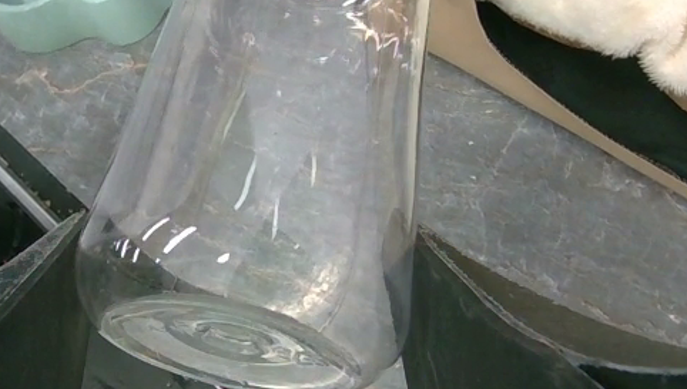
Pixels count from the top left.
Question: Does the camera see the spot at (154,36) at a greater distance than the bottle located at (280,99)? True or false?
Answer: True

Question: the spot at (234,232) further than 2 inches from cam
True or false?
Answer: True

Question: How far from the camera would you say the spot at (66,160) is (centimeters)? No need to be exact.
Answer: 52 centimeters

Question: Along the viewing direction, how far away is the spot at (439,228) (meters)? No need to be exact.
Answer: 0.44 meters

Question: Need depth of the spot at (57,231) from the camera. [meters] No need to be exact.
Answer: 0.13 meters

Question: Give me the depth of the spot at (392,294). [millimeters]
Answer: 126 millimeters

